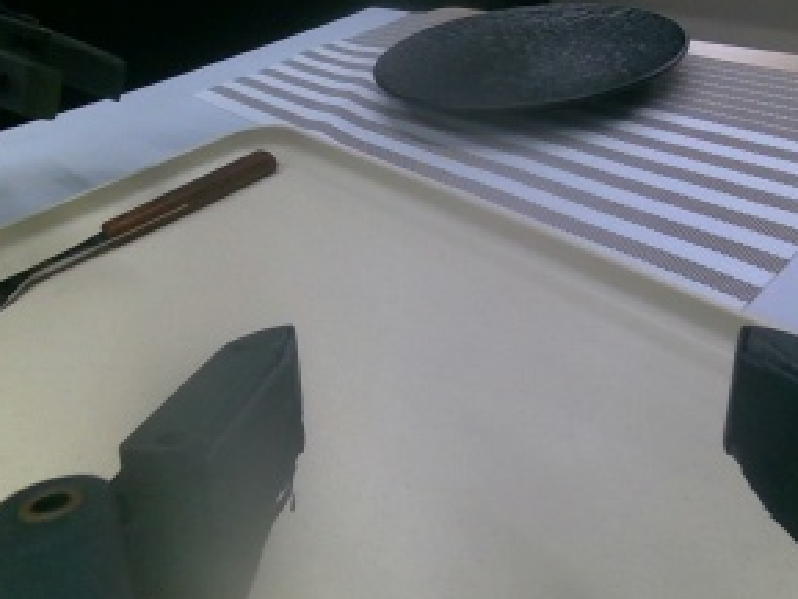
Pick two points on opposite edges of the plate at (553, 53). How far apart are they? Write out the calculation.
True size: about 20.1 cm
Edge pixels: (374, 74), (686, 40)
Apparent size = sqrt((686 - 374)^2 + (74 - 40)^2) = 314 px
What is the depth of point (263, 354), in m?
0.084
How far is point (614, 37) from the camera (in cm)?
42.4
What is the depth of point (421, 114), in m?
0.387
